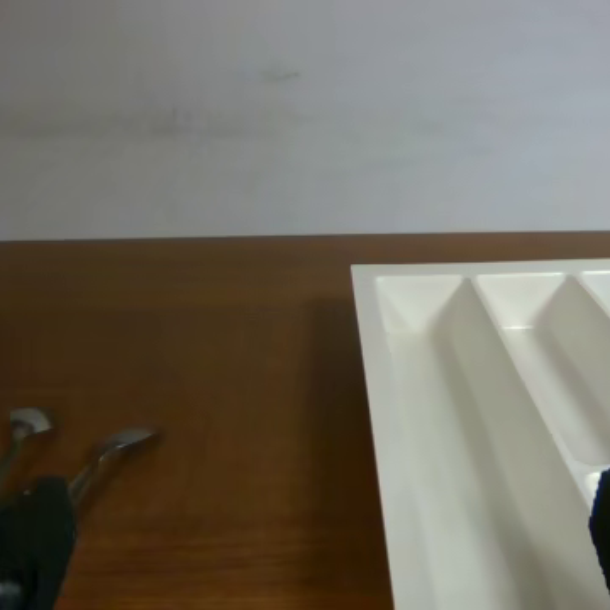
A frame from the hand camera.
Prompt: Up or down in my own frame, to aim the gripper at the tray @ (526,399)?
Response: down

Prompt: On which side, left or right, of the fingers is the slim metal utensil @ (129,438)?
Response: left

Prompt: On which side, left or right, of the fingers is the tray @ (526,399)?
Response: right

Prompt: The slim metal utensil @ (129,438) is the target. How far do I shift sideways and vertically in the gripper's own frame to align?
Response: 0.129 m to the left / 0.152 m down

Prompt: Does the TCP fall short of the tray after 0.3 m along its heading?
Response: no

